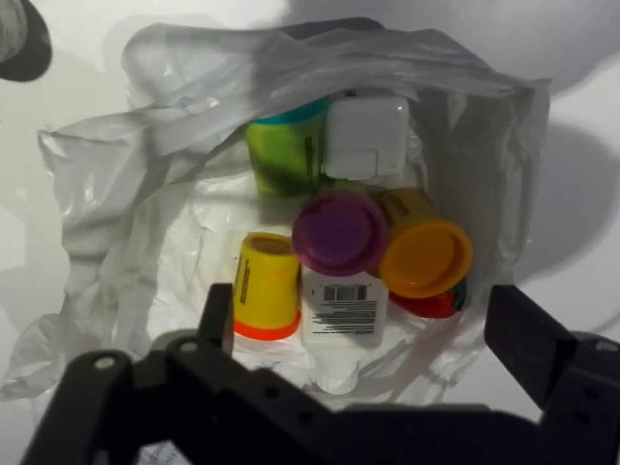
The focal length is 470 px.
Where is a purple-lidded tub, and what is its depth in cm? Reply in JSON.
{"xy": [341, 233], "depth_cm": 25.4}
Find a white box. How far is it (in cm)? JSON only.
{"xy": [368, 136], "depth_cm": 25.0}
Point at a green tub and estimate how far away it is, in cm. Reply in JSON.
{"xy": [285, 155], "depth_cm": 24.3}
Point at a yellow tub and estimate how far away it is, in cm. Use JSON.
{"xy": [267, 287], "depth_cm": 28.8}
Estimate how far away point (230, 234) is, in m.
0.309
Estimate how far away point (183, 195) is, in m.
0.292
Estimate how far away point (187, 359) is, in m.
0.110
